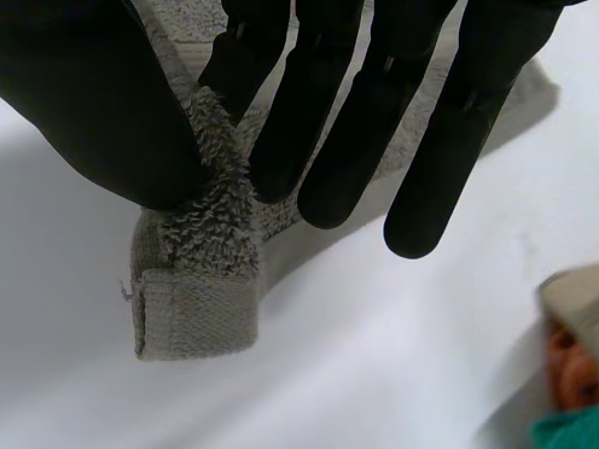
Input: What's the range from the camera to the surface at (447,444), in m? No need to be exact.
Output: around 0.24 m
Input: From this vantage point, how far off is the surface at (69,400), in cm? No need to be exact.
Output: around 15 cm
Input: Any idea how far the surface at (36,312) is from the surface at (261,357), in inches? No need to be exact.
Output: around 3 in
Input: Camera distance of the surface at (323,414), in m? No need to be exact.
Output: around 0.20 m
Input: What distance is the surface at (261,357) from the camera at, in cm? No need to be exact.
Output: around 19 cm
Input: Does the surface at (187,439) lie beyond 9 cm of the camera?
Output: yes
